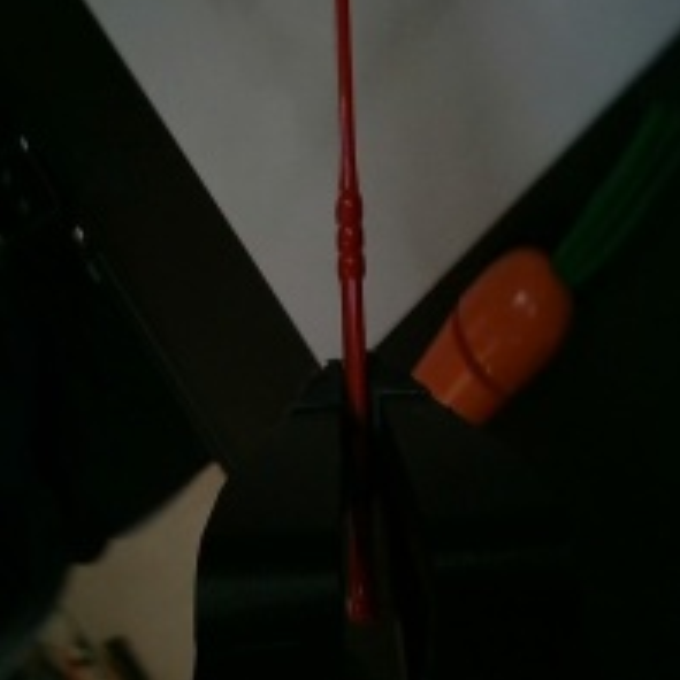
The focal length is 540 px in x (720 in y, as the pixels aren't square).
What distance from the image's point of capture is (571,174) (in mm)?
199

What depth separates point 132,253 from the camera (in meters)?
0.35

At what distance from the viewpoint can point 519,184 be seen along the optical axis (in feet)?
0.69

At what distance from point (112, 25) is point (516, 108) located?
0.697 ft

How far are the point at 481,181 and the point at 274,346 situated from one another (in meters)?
0.15

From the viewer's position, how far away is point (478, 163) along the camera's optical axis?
0.21m

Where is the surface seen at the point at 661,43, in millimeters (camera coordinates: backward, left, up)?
(-169, -102, 70)

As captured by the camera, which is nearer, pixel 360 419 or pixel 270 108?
pixel 360 419

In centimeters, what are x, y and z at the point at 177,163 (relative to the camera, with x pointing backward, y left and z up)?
(-29.8, 9.1, 7.4)

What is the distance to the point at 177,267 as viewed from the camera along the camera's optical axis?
334 millimetres

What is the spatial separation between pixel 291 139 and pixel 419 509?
0.655ft

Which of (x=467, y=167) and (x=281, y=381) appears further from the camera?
(x=281, y=381)

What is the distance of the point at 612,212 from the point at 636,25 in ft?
0.15

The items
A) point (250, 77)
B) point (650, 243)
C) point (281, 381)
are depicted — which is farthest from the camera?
point (281, 381)

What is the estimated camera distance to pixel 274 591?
0.07 metres

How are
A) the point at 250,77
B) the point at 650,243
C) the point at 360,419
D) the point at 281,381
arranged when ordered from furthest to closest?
the point at 281,381 > the point at 250,77 > the point at 650,243 > the point at 360,419

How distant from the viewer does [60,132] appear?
33.5 cm

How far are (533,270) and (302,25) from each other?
0.12 meters

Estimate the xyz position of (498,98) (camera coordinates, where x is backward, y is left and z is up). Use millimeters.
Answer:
(-200, -59, 68)

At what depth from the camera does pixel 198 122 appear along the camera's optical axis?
0.28 m

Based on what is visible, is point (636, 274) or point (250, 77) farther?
point (250, 77)

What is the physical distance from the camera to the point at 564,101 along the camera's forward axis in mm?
189

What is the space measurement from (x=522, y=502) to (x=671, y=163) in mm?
148
